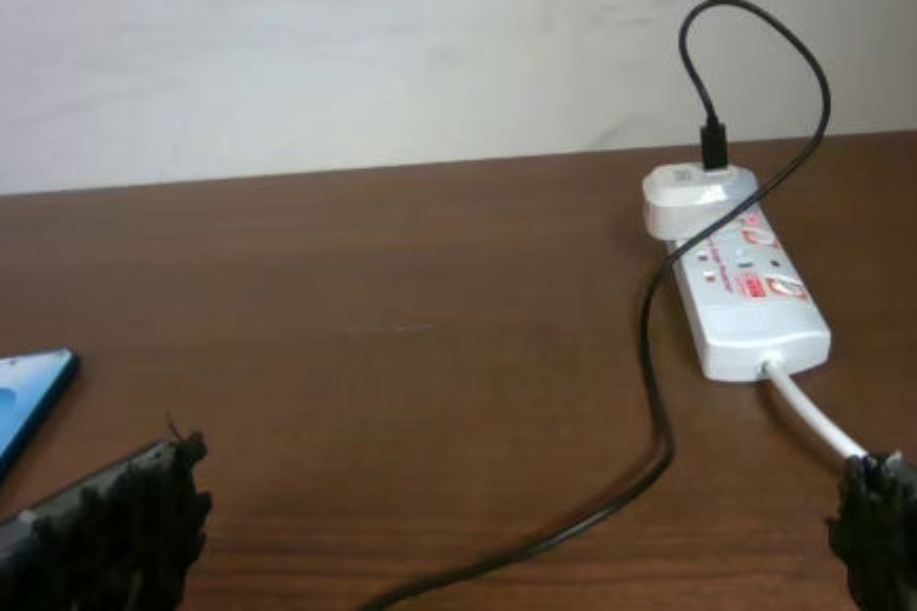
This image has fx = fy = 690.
Are my finger tips less than 40 cm off from the white adapter at [755, 319]? Answer in JSON.
Answer: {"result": true}
